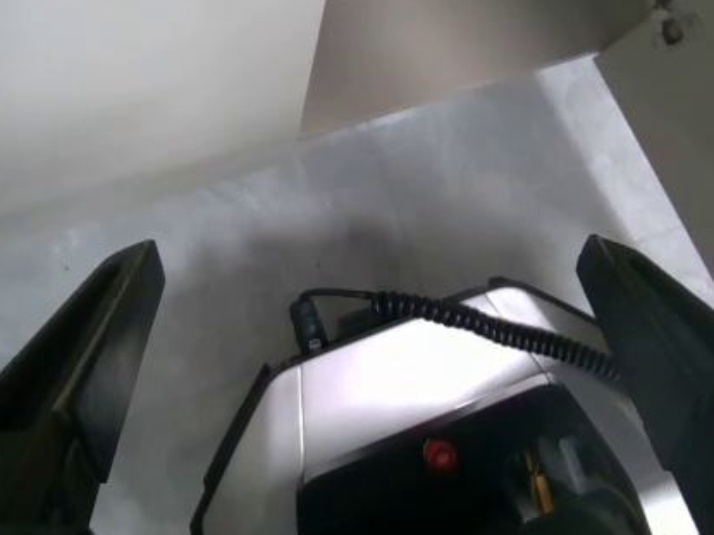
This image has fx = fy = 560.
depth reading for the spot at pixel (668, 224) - 79.9 centimeters
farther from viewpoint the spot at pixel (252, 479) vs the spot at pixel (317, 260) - The spot at pixel (317, 260)
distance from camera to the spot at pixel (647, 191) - 79.5 centimeters
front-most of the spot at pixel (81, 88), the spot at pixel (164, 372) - The spot at pixel (81, 88)
